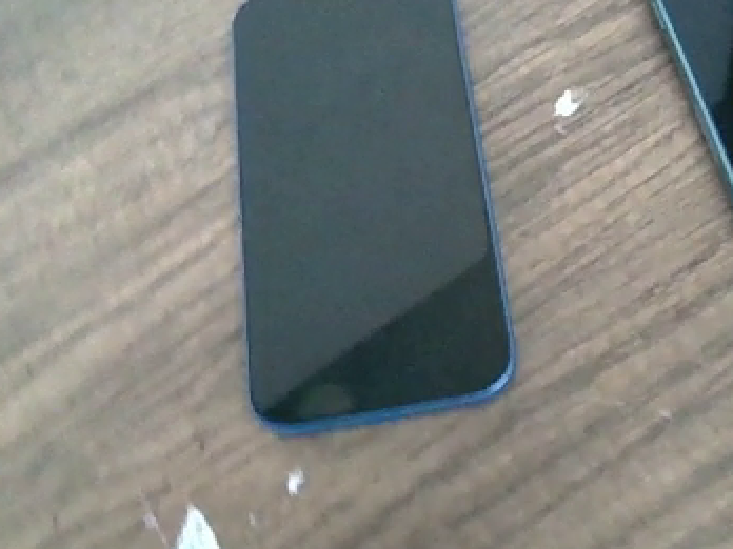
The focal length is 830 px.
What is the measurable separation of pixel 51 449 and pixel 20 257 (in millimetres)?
67

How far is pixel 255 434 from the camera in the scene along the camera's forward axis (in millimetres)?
220

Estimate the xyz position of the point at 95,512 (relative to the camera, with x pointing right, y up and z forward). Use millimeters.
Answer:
(-73, -64, 222)

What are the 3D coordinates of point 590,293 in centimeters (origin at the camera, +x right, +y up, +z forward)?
(5.9, -0.5, 21.4)

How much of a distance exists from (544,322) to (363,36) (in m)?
0.108

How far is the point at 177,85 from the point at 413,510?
0.163 m

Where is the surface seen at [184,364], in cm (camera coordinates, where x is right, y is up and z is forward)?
(-5.1, -2.6, 23.5)

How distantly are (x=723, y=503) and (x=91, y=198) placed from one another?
206mm

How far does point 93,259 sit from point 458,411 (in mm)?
124

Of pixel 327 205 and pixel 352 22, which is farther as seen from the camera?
pixel 352 22

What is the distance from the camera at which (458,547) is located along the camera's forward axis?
193 millimetres

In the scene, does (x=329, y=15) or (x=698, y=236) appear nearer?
(x=698, y=236)

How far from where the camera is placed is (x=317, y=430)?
213mm

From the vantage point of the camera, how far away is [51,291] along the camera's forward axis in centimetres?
25.9

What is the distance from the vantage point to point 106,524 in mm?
219

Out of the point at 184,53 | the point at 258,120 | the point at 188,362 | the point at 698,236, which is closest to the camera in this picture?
the point at 698,236

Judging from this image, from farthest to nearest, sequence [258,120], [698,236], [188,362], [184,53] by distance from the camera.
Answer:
[184,53] → [258,120] → [188,362] → [698,236]

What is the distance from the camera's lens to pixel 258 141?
0.255 meters

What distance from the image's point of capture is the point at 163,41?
0.295 metres

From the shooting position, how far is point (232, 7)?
0.294 meters

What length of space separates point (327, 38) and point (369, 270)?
0.268ft

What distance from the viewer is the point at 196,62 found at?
0.939ft
